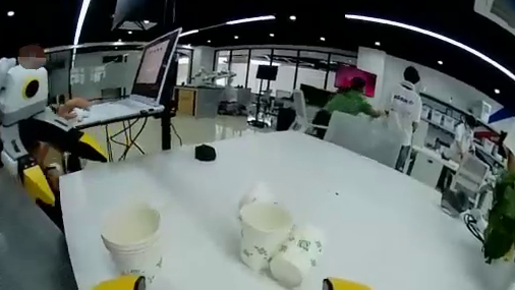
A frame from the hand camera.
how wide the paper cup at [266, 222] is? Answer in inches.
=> Measured across, the paper cup at [266, 222] comes to 2.4 in.
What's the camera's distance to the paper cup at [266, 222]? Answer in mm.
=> Relative to the camera, the paper cup at [266, 222] sits at a depth of 284 mm.
